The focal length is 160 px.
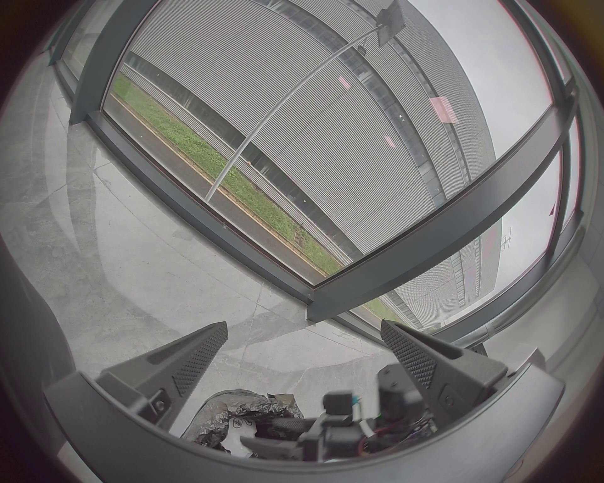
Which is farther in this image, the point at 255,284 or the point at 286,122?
the point at 255,284

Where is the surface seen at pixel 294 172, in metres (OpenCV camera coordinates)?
(-0.025, -0.242, 0.537)

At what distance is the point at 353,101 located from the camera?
409 millimetres

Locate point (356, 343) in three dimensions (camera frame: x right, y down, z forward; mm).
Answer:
(320, 584, 826)

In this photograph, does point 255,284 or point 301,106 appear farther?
point 255,284

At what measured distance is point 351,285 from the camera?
2.007 feet

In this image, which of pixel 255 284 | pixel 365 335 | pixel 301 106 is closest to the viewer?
pixel 301 106

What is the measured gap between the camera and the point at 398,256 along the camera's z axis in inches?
21.38

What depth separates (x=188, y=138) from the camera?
453 mm

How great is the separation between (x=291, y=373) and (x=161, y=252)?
0.558 metres

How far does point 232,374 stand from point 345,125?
0.815 m

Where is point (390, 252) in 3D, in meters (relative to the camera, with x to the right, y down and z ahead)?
(0.339, 0.039, 0.575)

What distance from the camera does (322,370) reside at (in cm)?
55.6

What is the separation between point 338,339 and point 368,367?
329mm

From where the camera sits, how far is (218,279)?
473 mm

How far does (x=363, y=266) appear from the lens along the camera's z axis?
2.067 ft

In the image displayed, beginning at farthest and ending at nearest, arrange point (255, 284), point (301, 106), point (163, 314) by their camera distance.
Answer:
point (255, 284), point (301, 106), point (163, 314)

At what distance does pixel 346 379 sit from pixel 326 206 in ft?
2.590

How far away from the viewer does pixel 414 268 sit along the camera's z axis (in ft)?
1.562

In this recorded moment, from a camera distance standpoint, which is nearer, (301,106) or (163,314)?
(163,314)

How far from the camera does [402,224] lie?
62.3 cm

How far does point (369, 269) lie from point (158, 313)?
2.244 ft

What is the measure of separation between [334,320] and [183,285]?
2.337ft
